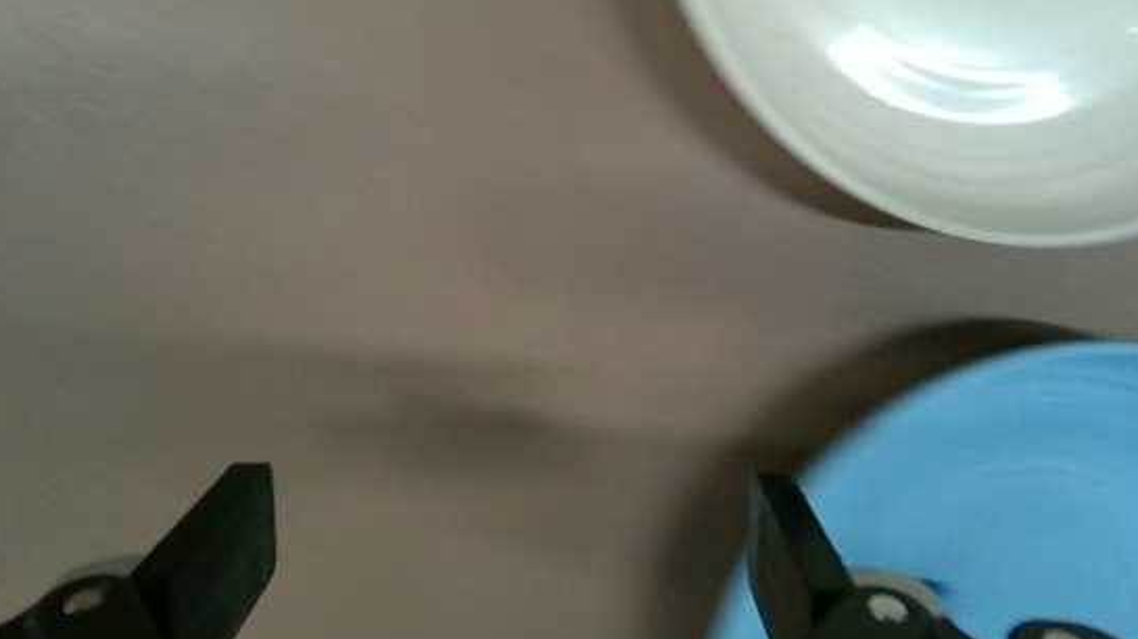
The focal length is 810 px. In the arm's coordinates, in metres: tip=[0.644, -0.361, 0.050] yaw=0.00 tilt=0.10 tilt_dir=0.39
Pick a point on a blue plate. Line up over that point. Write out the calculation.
Blue plate: pixel (1047, 481)
Where the gripper would land: (507, 423)
Offset right in the picture: about 0.152 m
Offset up in the picture: about -0.022 m
Picture right, in the arm's axes = (cos(yaw), sin(yaw)) = (cos(0.00), sin(0.00)) = (1.000, 0.000)
Picture up, in the arm's axes = (-sin(yaw), cos(yaw)) = (0.000, 1.000)
Move = offset right * picture right + offset up * picture up = 0.152 * (1.000, 0.000) + (-0.022) * (0.000, 1.000) = (0.152, -0.022) m
New position = tip + move = (0.644, -0.361) + (0.152, -0.022) = (0.796, -0.383) m
Distance to move = sqrt(0.152^2 + (-0.022)^2) = 0.154 m
Lined up already (within 0.02 m)? 0.154 >= 0.02, so no
